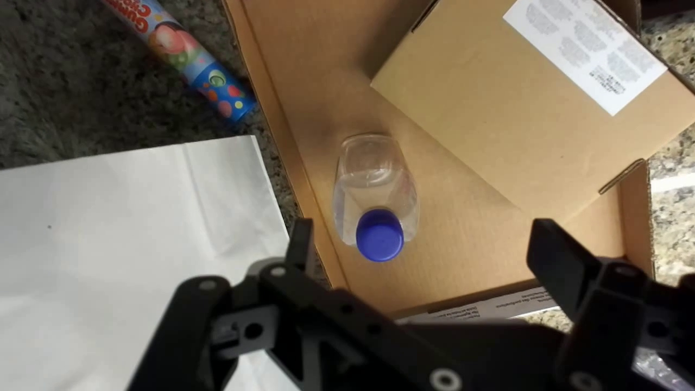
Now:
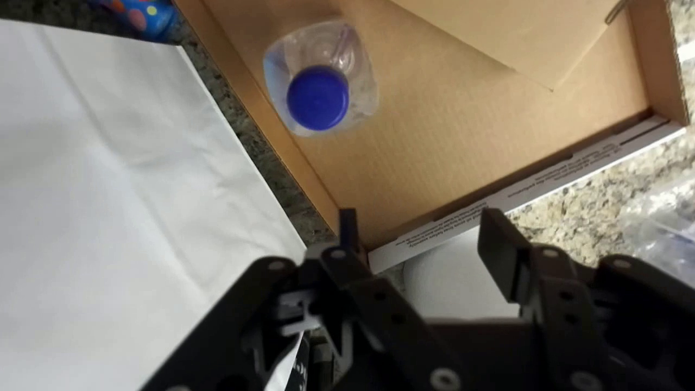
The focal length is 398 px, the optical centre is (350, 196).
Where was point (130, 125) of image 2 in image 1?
[221, 217]
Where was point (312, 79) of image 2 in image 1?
[378, 226]
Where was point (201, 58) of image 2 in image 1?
[264, 142]
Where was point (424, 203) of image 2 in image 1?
[423, 296]
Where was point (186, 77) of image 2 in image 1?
[254, 164]
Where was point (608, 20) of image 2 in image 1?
[601, 192]
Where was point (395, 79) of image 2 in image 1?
[420, 191]
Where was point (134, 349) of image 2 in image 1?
out of view
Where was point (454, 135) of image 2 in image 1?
[460, 245]
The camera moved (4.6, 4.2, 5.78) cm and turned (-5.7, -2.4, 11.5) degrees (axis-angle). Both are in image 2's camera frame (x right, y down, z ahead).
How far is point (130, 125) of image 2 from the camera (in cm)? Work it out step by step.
Match in image 1: (221, 217)
Lens distortion: small
Without the rotation = (221, 217) rotated by (5.7, 2.4, -11.5) degrees = (242, 201)
Shift in x = 242 − 130 = 112 px
Pixels from centre = 242 − 350 = -108 px
Depth = (focal length × move right − pixels from centre × move ahead) / shift = (398 × 4.6 − (-108) × 5.78) / 112 = (1830.8 − (-624.24)) / 112 = 2455.04 / 112 = 21.9 cm
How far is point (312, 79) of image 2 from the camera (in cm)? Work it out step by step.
Match in image 1: (378, 226)
Lens distortion: small
Without the rotation = (378, 226) rotated by (5.7, 2.4, -11.5) degrees = (396, 179)
Shift in y = 179 − 79 = 100 px
Pixels from centre = 179 − 196 = -17 px
Depth = (focal length × move down − pixels from centre × move ahead) / shift = (398 × 4.2 − (-17) × 5.78) / 100 = (1671.6 − (-98.26)) / 100 = 1769.86 / 100 = 17.7 cm
